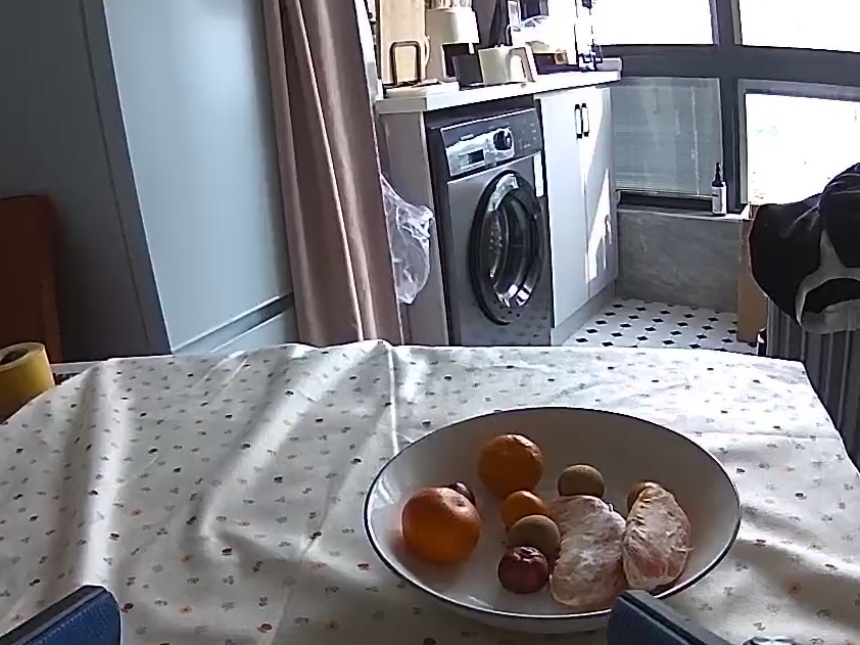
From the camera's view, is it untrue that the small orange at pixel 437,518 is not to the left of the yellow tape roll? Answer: no
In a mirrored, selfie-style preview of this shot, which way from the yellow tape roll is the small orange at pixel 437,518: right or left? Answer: left
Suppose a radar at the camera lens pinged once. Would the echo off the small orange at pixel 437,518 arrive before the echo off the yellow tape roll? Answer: yes
